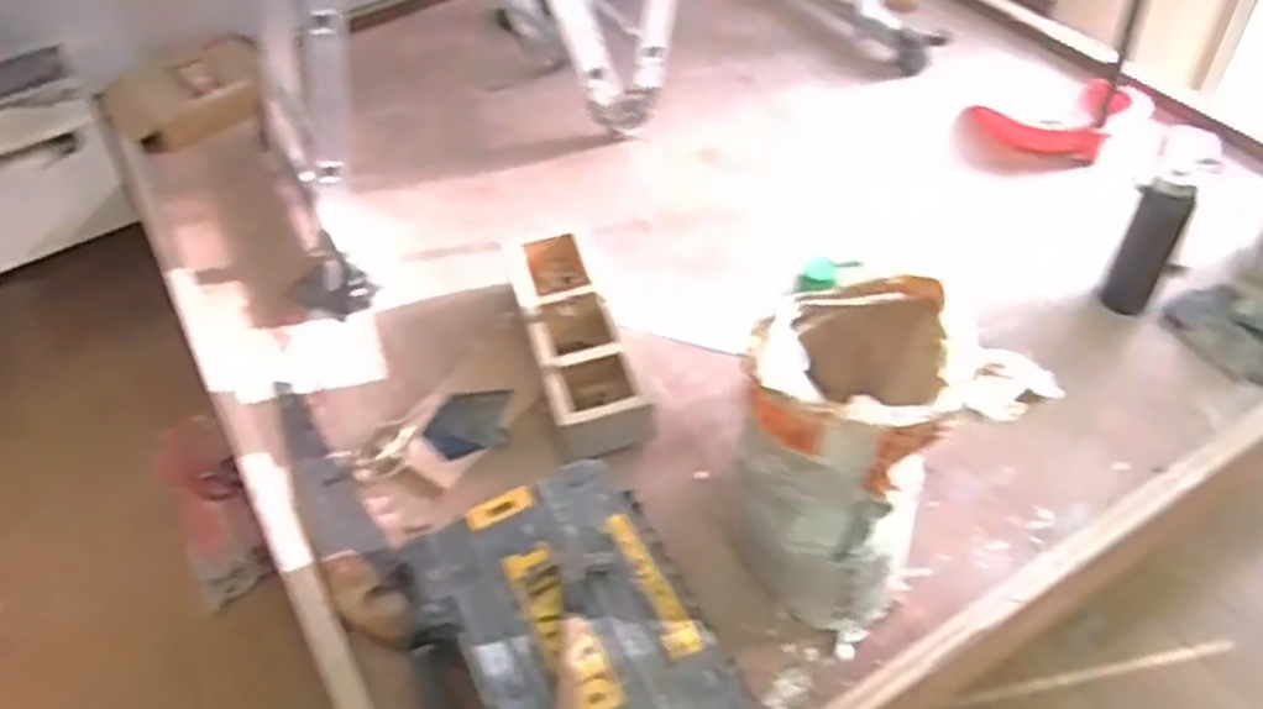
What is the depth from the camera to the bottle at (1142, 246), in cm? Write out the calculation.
Opposite edges: (1174, 179), (1121, 314)
True span parallel to the image plane ≈ 21.7 cm
Span in pixels = √((1174 − 1121)² + (314 − 179)²) = 145 px
Focal length ≈ 920 px
Distance = focal length × true span / span in pixels = 920 × 21.7 / 145 = 137.7 cm
